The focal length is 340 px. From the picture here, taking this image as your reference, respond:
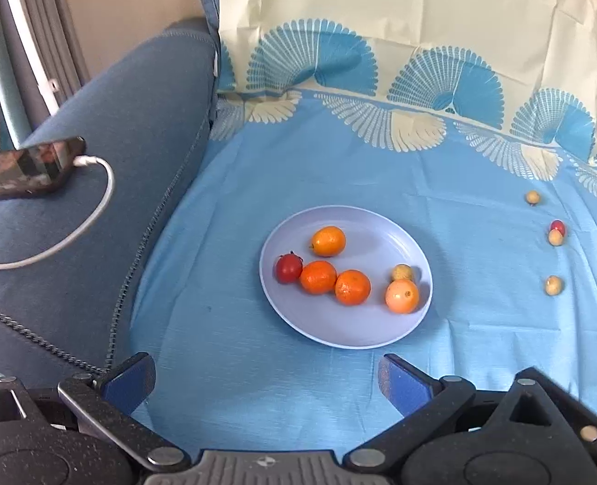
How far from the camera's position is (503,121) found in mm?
636

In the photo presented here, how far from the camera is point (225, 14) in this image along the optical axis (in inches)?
21.45

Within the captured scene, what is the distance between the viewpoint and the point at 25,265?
20.6cm

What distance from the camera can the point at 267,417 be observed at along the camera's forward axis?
11.22 inches

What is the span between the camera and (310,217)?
0.425 m

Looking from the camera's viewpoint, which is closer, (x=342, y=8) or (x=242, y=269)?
(x=242, y=269)

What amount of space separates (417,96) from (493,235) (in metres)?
0.341

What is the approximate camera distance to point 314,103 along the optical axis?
0.604 m

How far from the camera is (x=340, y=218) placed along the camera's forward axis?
17.15 inches

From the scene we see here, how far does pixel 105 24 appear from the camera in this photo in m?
0.696

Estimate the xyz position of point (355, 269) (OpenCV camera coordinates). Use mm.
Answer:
(62, 28, 365)

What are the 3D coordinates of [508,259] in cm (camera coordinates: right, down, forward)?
(30.3, 1.7, 42.8)

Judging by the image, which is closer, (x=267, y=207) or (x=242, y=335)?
(x=242, y=335)

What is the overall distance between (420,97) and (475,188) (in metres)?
0.242

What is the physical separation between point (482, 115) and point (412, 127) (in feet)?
0.652

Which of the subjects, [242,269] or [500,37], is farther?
[500,37]

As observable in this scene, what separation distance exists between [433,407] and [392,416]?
25.2 cm
